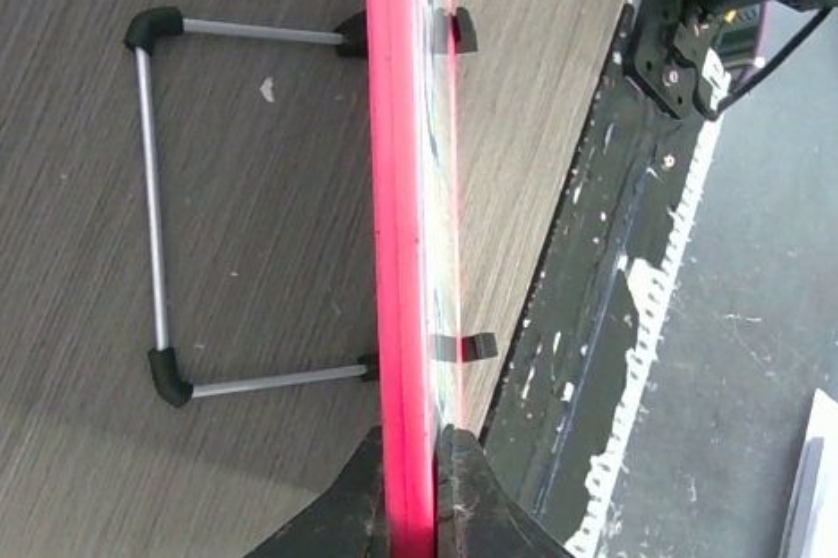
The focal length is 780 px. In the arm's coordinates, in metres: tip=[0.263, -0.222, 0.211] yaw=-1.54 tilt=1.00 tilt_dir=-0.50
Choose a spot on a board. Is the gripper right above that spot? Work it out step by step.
Board: at (410, 45)
Spot straight below the gripper: (106, 371)
Gap right in the picture ≈ -0.033 m (as if seen from straight overhead; perspective puts the point's pixel right of the landing spot)
Gap up in the picture ≈ 0.056 m
Picture right, in the arm's axes = (cos(yaw), sin(yaw)) = (cos(-1.54), sin(-1.54)) = (0.031, -1.000)
Picture up, in the arm's axes = (-sin(yaw), cos(yaw)) = (1.000, 0.031)
Move = gap right · picture right + gap up · picture up = -0.033 · (0.031, -1.000) + 0.056 · (1.000, 0.031) = (0.055, 0.035) m
New position = tip + move = (0.263, -0.222) + (0.055, 0.035) = (0.318, -0.187) m
Distance to move = √(0.055² + 0.035²) = 0.065 m
Lined up (within 0.02 m)? 0.065 ≥ 0.02, so no
